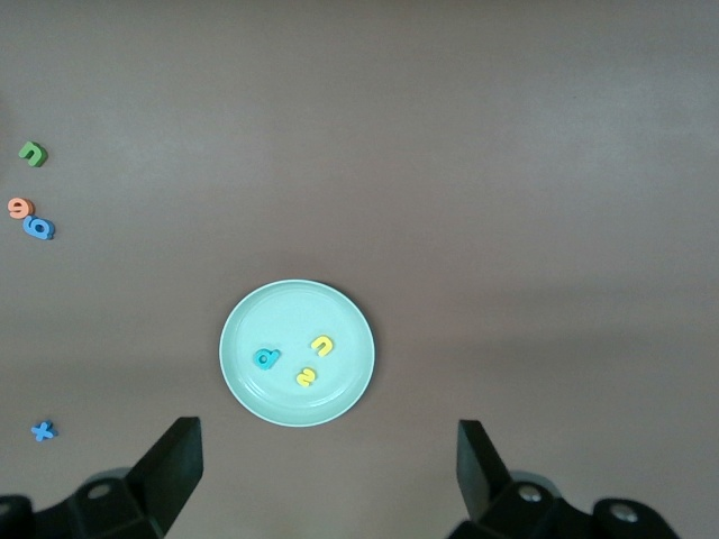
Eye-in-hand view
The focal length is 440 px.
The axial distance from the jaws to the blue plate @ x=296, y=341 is 405 mm.
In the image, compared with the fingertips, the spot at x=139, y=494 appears lower.
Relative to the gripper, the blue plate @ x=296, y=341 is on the left.
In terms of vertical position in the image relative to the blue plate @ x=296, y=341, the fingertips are further down.
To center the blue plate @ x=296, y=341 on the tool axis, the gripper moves 73 mm left and 81 mm down.
